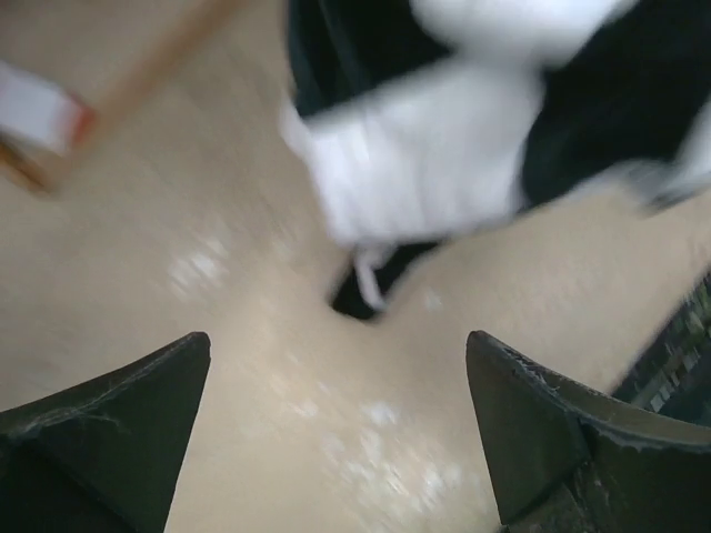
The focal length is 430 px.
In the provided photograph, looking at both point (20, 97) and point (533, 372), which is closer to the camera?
point (533, 372)

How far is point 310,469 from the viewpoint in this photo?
385mm

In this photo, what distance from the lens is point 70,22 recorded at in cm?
40.9

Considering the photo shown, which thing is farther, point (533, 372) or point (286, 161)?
point (286, 161)

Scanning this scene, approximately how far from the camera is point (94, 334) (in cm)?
38.9

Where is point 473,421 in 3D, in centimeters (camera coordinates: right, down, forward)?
(10.3, 13.8, 39.4)

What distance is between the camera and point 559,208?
41.6cm

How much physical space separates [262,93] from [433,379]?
0.315 m

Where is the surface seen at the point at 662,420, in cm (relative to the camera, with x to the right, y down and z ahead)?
(5.4, 2.7, 7.6)

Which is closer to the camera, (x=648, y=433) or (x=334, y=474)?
(x=648, y=433)

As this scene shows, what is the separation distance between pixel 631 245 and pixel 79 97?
0.547m

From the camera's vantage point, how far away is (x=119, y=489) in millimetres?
92

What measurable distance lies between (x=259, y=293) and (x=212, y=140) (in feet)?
0.502

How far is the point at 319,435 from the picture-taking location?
1.271 ft

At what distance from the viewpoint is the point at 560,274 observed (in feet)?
1.344

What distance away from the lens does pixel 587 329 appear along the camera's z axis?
0.406 m

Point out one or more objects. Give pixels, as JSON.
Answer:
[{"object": "blurred pillowcase", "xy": [444, 146]}]

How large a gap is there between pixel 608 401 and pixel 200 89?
43.4 cm
